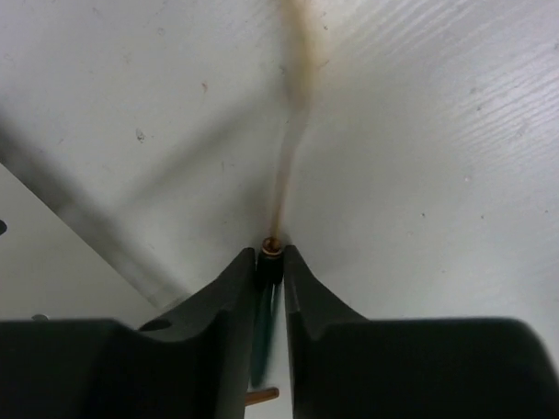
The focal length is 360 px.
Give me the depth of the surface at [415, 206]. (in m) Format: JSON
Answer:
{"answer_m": 0.129}
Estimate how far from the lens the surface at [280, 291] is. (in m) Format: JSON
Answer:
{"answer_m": 0.154}
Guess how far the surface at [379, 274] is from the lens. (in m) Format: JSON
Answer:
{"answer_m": 0.146}
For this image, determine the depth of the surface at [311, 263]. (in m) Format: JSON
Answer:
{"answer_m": 0.148}
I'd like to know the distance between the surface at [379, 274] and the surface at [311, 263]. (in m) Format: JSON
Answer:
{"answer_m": 0.028}
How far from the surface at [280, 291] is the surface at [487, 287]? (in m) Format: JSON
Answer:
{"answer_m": 0.082}
